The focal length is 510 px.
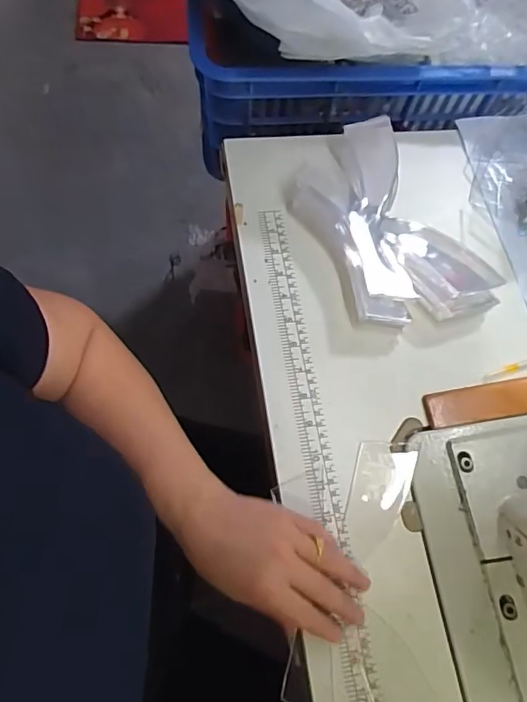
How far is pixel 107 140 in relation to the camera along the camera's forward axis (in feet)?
5.257

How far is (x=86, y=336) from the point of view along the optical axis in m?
0.422

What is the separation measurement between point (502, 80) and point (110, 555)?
621 mm

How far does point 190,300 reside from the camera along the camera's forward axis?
1240mm

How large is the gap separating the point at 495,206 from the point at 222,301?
28.28 inches

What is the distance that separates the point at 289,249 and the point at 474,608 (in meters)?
0.358

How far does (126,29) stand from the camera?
64.46 inches

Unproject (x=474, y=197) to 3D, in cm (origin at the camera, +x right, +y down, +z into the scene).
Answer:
(23.6, -17.1, 57.5)

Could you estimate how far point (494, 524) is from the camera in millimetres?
422

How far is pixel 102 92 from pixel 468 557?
5.460 ft

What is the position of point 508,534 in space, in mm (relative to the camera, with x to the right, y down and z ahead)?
(194, 146, 409)

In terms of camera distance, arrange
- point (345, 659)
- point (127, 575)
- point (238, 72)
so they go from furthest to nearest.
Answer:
point (238, 72)
point (345, 659)
point (127, 575)

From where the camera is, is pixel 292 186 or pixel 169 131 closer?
pixel 292 186

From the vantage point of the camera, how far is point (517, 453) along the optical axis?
44.1 centimetres

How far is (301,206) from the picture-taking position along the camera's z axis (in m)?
0.531

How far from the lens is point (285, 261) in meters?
0.519

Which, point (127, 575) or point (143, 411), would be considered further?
point (143, 411)

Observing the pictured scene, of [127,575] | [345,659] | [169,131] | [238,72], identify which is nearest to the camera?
[127,575]

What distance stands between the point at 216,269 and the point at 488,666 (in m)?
0.933

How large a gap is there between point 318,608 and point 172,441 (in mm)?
167

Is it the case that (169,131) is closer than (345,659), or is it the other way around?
(345,659)

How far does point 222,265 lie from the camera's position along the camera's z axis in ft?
3.810

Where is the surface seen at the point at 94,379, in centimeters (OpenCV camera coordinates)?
(-13.6, 2.3, 41.5)
